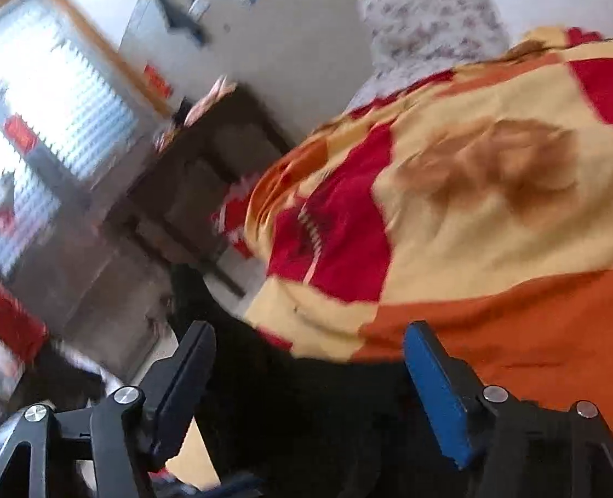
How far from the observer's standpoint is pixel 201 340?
10.2 centimetres

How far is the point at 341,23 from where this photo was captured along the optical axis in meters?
1.131

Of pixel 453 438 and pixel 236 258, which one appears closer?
pixel 453 438

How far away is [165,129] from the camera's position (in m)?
1.803

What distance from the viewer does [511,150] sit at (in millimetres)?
240

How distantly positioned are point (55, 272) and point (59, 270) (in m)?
0.038

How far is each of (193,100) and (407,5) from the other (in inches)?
67.31

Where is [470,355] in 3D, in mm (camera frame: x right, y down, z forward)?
(121, 80, 221)

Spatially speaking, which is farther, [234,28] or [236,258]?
[236,258]

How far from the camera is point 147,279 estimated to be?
2.208 meters

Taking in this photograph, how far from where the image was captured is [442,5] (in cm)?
63.4

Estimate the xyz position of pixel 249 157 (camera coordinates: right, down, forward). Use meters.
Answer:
(-0.370, -0.594, 2.123)

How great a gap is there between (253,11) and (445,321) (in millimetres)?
1583

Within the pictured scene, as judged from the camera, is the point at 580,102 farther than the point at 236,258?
No

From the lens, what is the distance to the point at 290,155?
0.735 metres

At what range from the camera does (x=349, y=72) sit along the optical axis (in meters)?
1.307

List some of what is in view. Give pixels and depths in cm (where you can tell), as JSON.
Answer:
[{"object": "pants", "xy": [334, 432], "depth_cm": 22.9}, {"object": "dark wooden table", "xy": [204, 154]}]

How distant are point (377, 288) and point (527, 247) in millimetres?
158
